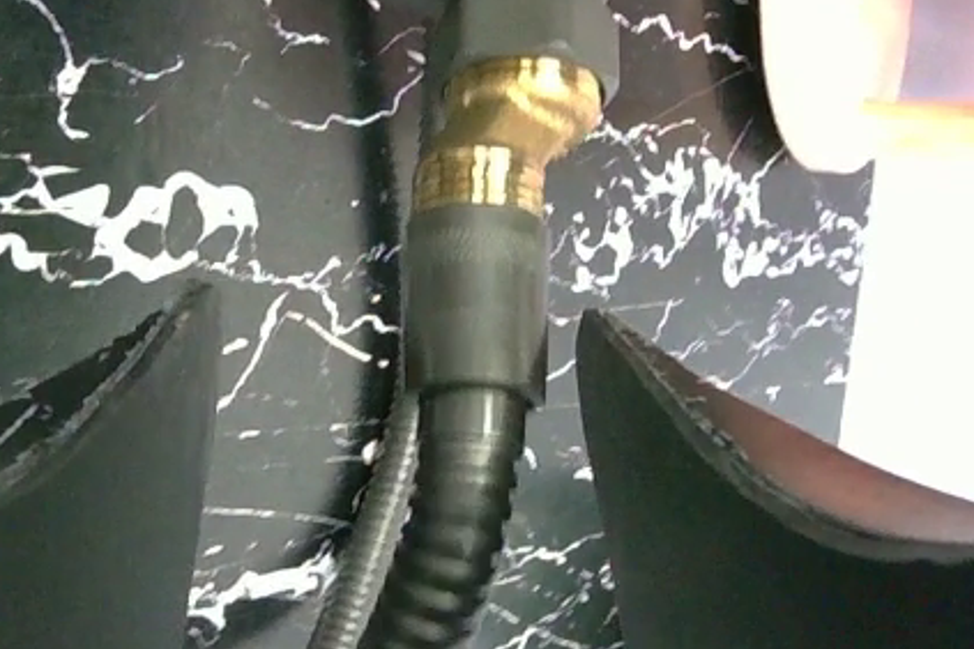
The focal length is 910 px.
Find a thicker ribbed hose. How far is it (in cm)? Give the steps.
Pixel: (473, 429)
Edge pixels: (394, 559), (486, 590)
Size in the image = √((486 − 394)² + (590 − 559)²) = 97 px
Actual size ≈ 1.2 cm
Distance = focal length × actual size ÷ size in the image = 910 × 1.2 ÷ 97 = 11.3 cm
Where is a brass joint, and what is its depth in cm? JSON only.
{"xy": [519, 113], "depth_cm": 13.4}
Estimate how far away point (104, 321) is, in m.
0.203
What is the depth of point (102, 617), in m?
0.084
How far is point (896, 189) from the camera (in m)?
0.588
